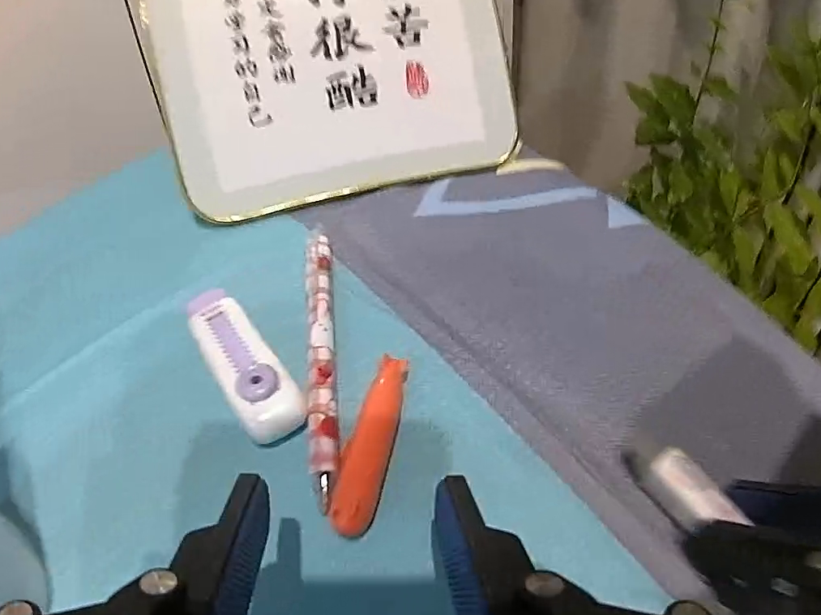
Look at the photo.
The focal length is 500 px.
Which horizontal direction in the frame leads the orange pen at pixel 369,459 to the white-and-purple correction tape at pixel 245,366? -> left
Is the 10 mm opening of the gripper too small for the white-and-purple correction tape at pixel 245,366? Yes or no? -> yes
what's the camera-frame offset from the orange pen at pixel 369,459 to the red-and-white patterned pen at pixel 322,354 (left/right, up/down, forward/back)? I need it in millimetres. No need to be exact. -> left 17, then up 34, then forward 31
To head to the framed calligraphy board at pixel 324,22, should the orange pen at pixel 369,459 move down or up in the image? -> up
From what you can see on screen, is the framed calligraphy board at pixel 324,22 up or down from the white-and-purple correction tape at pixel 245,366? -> up
